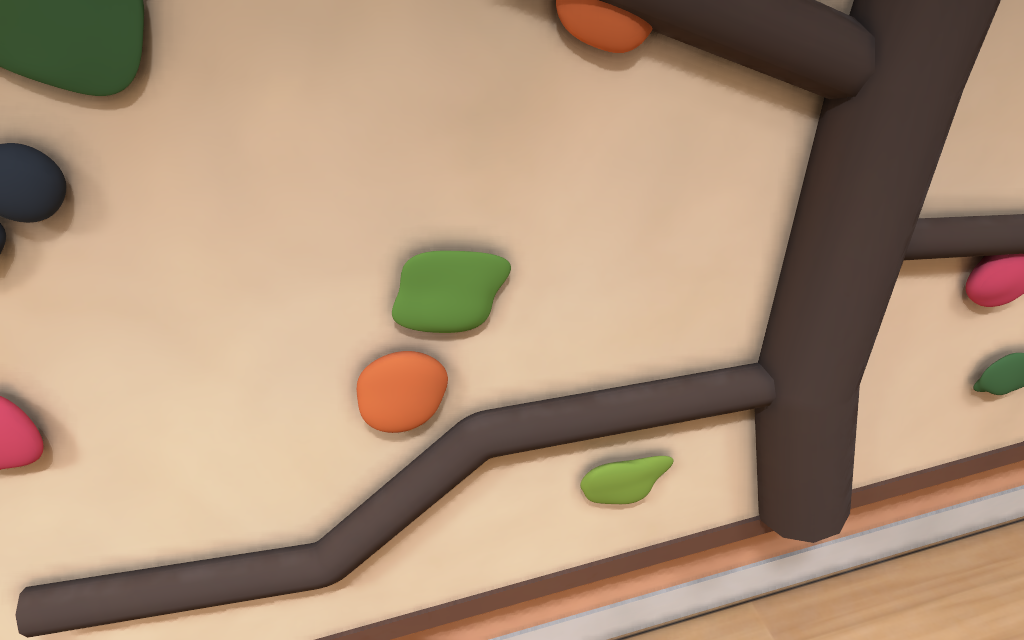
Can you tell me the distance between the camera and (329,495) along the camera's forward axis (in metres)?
1.14

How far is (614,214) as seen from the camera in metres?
0.99

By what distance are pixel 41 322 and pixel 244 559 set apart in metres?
0.50

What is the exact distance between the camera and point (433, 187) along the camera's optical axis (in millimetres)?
903

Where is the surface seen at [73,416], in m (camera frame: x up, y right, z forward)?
(-0.133, -0.606, 0.954)

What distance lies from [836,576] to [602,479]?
0.94 metres

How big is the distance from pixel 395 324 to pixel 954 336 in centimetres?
103.4

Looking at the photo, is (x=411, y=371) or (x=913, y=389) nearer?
(x=411, y=371)

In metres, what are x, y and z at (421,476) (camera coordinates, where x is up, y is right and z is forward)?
(-0.249, -0.144, 1.099)

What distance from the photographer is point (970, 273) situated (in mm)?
1197

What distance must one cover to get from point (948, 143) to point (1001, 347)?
1.666ft

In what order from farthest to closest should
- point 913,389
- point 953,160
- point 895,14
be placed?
point 913,389, point 953,160, point 895,14

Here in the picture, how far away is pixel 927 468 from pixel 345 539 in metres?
1.22

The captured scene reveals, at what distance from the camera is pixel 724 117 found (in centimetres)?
94.8

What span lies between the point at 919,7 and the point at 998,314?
0.71 meters

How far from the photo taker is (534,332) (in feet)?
3.48

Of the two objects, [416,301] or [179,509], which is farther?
[179,509]

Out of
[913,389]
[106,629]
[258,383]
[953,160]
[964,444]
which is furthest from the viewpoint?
[964,444]

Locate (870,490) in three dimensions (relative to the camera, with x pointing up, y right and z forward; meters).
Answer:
(-0.360, 0.758, 1.459)

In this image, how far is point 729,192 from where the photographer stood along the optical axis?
101.2 centimetres

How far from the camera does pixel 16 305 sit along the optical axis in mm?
858

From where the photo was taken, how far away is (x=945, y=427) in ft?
4.67

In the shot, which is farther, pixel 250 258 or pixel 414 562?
pixel 414 562
